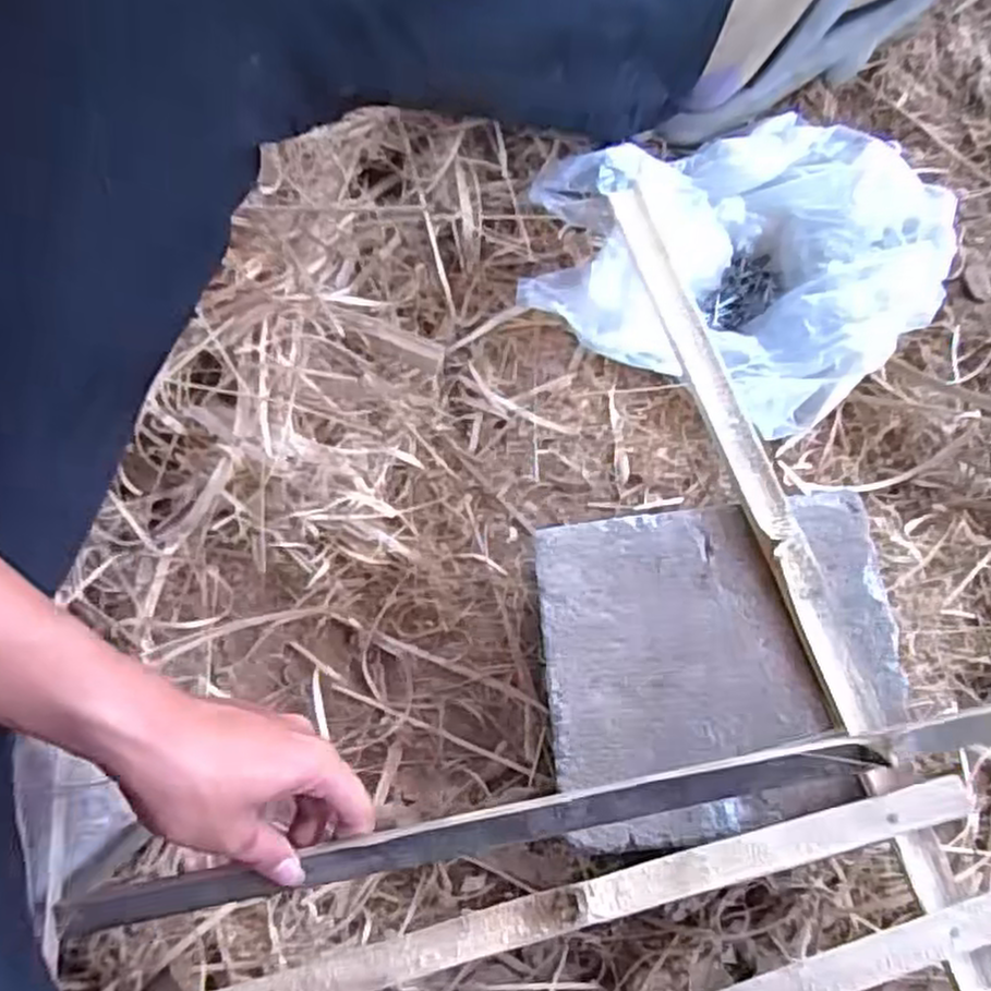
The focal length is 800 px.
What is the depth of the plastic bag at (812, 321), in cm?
57.6
